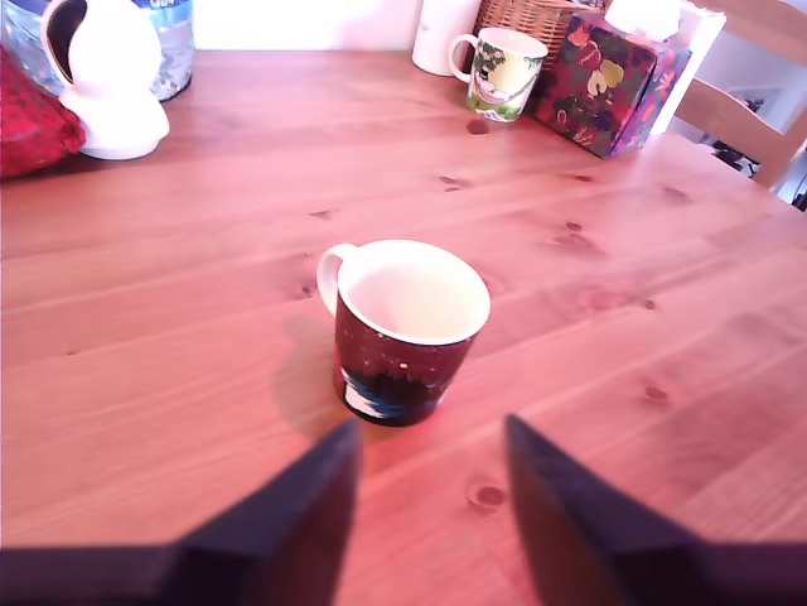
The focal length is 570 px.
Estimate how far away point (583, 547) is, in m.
0.079
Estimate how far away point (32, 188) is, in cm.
42.2
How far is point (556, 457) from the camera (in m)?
0.105
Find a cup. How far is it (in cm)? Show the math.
Pixel: (410, 306)
Edges: (399, 240), (414, 423)
Apparent span = sqrt((414 - 399)**2 + (423 - 240)**2) = 184 px
True span ~ 10.6 cm
Distance from the camera = focal length * true span / apparent span = 570 * 10.6 / 184 = 32.8 cm
